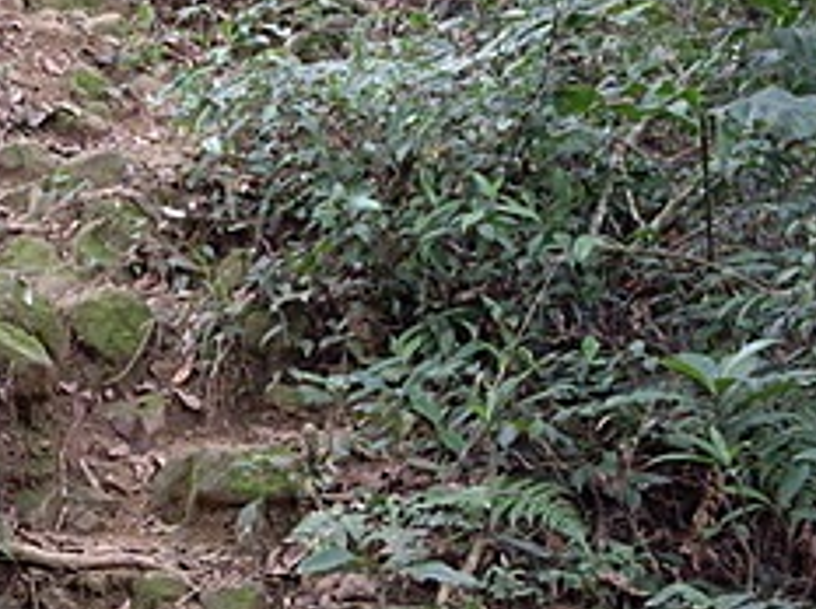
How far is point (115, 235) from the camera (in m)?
5.906
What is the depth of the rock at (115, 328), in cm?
555.9
